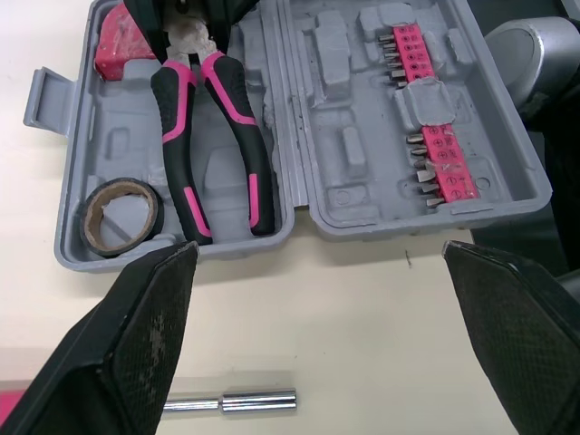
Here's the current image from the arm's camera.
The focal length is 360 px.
Q1. is the tool case @ (340, 198) more distant from the lens than pixel (505, 274)
True or false?
A1. true

Q2. What depth does the camera see pixel (343, 97) at in cm? A rough figure will do. Number only.
A2. 22

Q3. Depth check: which is nearer the camera, pixel (186, 207) or pixel (293, 21)?
A3. pixel (186, 207)

Q4. What distance is there between the tool case @ (340, 198) and pixel (343, 97) in cm? A rough figure will do. Number only.
A4. 7

Q5. Pixel (342, 188) — depth in cm? A rough figure will do. Number only.
A5. 19

Q6. How far does the camera sit from pixel (307, 98) in cm? A rough figure will do. Number only.
A6. 21

Q7. Where along the depth axis is pixel (511, 190), counting from the camera in cm? A rough figure will do. Number only.
A7. 19

